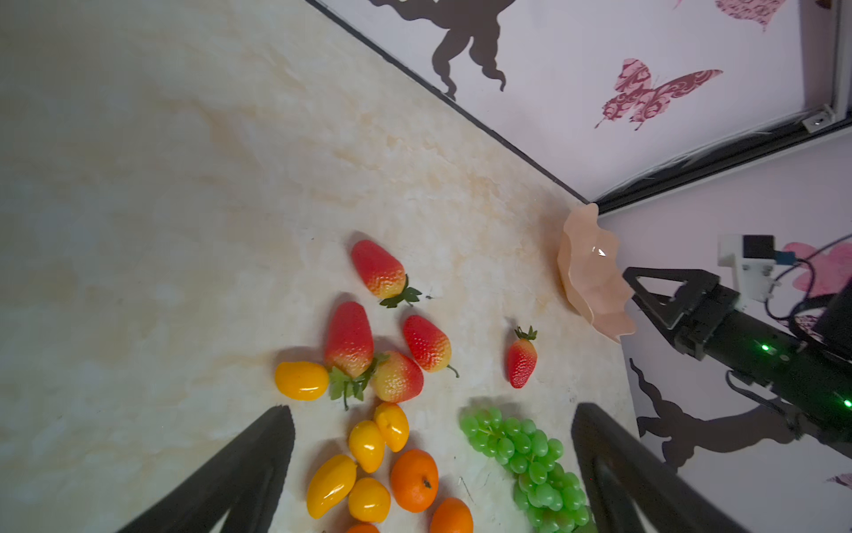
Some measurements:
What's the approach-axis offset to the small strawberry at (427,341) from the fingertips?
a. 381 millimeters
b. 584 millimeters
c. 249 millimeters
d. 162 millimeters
d.

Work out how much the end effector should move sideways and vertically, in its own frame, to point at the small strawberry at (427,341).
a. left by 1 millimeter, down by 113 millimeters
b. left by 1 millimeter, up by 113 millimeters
a.

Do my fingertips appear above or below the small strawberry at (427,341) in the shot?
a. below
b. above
a.

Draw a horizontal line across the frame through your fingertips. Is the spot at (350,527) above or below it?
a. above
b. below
b.

